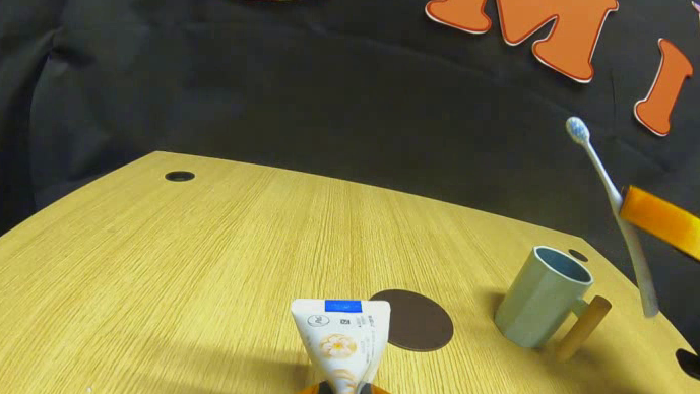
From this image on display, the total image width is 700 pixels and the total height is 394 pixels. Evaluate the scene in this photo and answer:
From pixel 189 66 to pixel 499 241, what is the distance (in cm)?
81.5

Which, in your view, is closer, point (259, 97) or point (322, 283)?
point (322, 283)

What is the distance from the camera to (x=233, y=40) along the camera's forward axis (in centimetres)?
60.5

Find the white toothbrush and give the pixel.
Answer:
[614, 201]

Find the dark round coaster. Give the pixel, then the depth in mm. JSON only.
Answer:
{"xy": [414, 320], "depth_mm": 347}

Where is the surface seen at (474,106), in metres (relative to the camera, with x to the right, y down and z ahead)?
(0.273, -0.238, 0.663)

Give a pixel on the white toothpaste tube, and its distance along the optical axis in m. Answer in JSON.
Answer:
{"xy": [341, 338], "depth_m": 0.122}

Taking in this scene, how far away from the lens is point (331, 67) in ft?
2.086

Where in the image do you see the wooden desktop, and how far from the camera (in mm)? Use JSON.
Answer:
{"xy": [101, 303], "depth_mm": 248}

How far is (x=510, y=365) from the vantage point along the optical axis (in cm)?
29.8

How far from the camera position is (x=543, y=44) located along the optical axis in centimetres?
56.5

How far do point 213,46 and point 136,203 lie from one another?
1.385ft

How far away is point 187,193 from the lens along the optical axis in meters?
0.535

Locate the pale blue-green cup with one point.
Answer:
(543,296)

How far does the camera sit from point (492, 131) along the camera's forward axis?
0.686 metres

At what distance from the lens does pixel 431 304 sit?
1.266 feet

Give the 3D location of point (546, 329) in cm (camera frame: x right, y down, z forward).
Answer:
(24.4, 17.2, 31.4)

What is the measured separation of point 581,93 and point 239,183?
2.718 ft

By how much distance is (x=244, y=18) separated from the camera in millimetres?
580

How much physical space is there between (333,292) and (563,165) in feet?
2.319

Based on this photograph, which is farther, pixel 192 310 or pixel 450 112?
pixel 450 112

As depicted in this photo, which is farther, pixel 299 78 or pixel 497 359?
pixel 299 78
